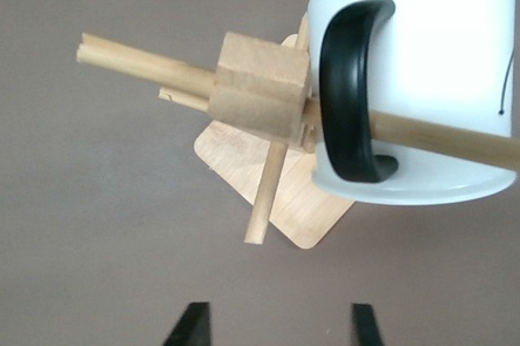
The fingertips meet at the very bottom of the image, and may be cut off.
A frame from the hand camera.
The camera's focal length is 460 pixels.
Does the cup @ <433, 60> sit on the left-hand side of the gripper in this picture?
A: No B: Yes
Answer: A
How far above or below the gripper's pointing line is the cup @ <433, 60> in the wrist camera image?
A: down by 10 cm B: up by 10 cm
Answer: B
